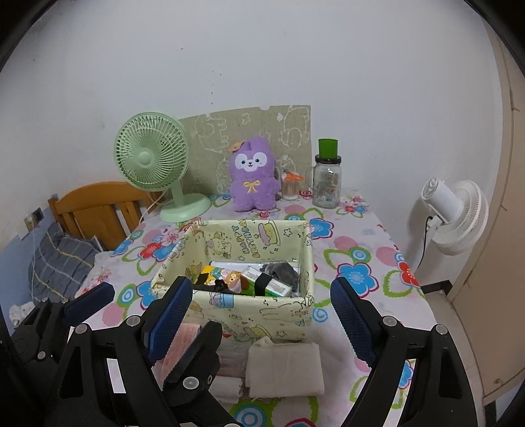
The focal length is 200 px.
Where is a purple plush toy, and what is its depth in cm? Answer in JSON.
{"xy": [252, 165], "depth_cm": 54.1}
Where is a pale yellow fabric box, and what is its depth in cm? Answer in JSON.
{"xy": [245, 240], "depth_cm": 33.7}
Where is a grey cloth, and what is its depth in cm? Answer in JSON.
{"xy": [283, 272], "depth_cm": 27.4}
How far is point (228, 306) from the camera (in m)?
0.203
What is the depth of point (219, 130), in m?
0.586
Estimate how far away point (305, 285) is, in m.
0.212
